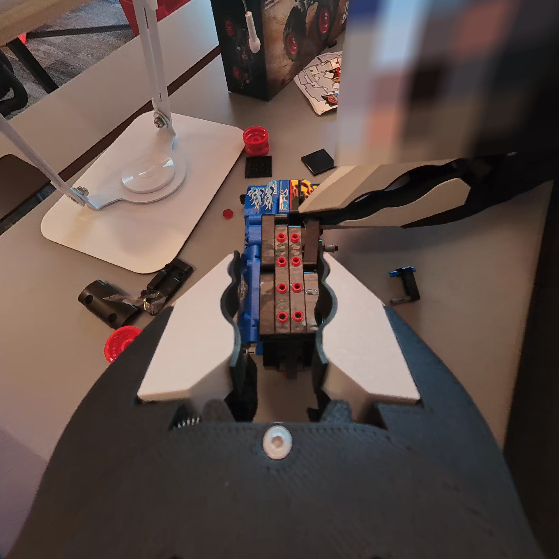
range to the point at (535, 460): 15 cm
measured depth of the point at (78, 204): 25 cm
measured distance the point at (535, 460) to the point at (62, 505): 24 cm
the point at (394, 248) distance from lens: 23 cm
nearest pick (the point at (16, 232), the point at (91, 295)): The point at (91, 295)
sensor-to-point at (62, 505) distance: 4 cm
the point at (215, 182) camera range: 27 cm
